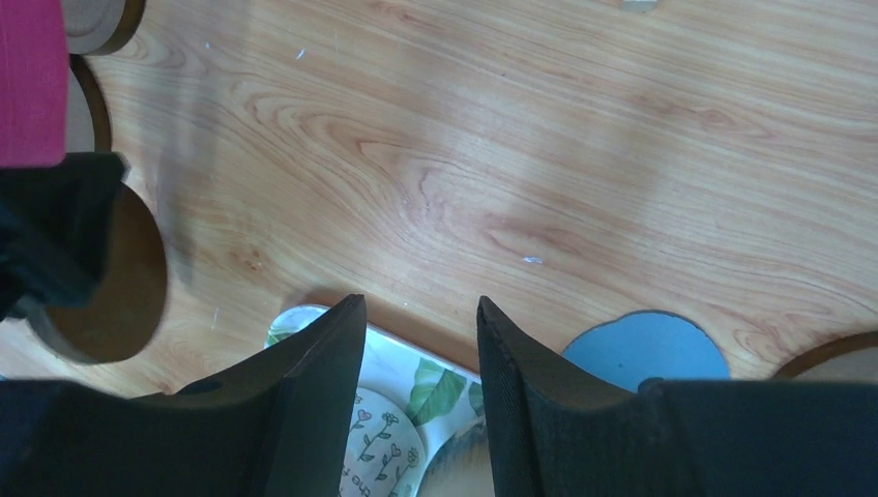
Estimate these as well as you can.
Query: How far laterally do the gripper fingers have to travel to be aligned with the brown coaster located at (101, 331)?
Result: Looks like 7.6 in left.
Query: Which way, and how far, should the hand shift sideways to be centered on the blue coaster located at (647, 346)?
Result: Looks like 4.4 in right.
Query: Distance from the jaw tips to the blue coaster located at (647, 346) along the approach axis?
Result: Estimated 0.9 in.
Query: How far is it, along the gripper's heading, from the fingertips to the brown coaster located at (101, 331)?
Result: About 1.9 in, forward only.
